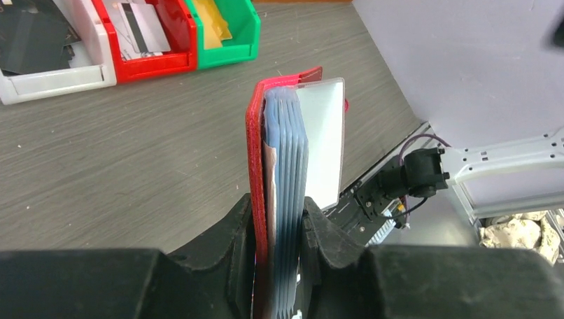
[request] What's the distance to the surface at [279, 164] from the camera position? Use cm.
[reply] 9.8
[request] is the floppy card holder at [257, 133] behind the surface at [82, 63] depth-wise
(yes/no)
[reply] no
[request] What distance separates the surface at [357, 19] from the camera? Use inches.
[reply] 32.5
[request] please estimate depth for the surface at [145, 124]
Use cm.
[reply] 43.1
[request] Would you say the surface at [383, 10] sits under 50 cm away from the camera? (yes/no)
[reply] no
